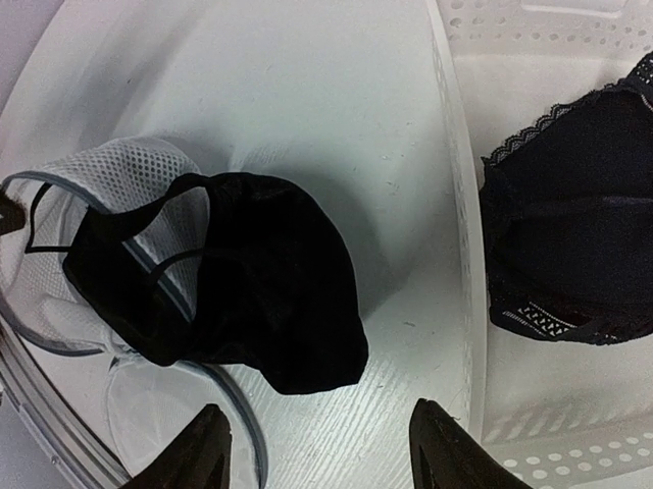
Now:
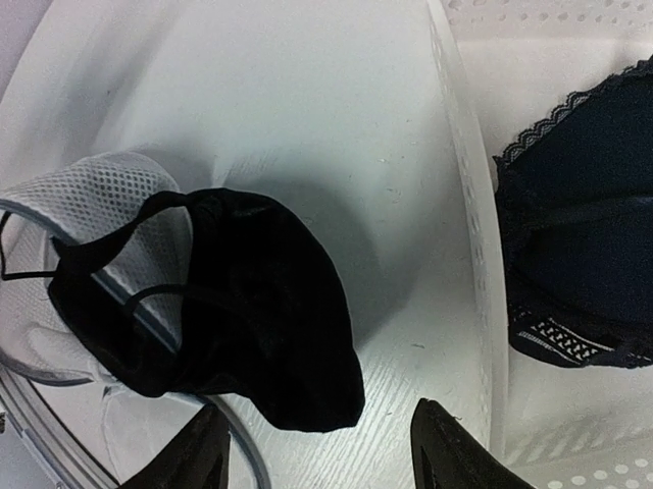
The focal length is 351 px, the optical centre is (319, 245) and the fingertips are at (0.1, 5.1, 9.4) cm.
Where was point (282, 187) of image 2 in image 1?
[293, 176]
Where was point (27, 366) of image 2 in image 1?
[40, 335]
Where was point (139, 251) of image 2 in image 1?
[164, 225]
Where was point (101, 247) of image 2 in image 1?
[134, 217]
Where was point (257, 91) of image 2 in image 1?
[274, 88]
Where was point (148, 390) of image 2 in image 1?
[161, 357]
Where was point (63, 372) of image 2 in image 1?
[74, 342]
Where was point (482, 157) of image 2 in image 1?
[469, 159]
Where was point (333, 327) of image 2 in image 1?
[336, 299]
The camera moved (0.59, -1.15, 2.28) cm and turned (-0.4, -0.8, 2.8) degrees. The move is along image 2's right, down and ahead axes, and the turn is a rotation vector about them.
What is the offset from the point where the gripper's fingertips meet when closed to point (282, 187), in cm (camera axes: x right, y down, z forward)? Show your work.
Match in image 1: (293, 176)
Lens distortion: small
Corrected for the turn = (293, 176) rotated by (0.4, 0.8, -2.8) degrees = (294, 175)
Parallax in x = 294 - 282 = 12 px
Pixels from centre = 294 - 319 = -25 px
Depth = (focal length * move right - pixels from centre * move ahead) / parallax = (351 * 0.59 - (-25) * 2.28) / 12 = (207.09 - (-57)) / 12 = 264.09 / 12 = 22.0 cm
Right of the camera = (x - centre x) * depth / focal length = (282 - 319) * 22.0 / 351 = -2.3 cm
Down from the camera = (y - centre y) * depth / focal length = (187 - 245) * 22.0 / 351 = -3.6 cm
Offset = (right, down, depth) - fingertips = (-2.3, -3.6, 22.0) - (0.1, 5.1, 9.4) = (-2.4, -8.7, 12.6) cm
Would the fingertips close on that exact spot? no
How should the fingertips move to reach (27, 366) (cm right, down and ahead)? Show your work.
Match in image 1: (40, 335)
Lens distortion: too large to triangulate
Depth ≈ 19.2 cm
Right of the camera ≈ -22.4 cm
Down from the camera ≈ 9.2 cm
Offset = (right, down, depth) - fingertips = (-22.4, 9.2, 19.2) - (0.1, 5.1, 9.4) = (-22.5, 4.1, 9.8) cm
Would the fingertips close on that exact spot? no
